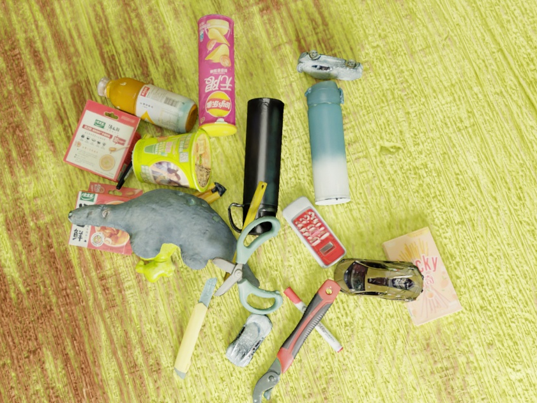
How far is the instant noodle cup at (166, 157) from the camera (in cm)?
106.2
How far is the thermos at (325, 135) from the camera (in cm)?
105.2
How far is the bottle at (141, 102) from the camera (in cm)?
109.3
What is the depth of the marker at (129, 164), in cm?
109.9
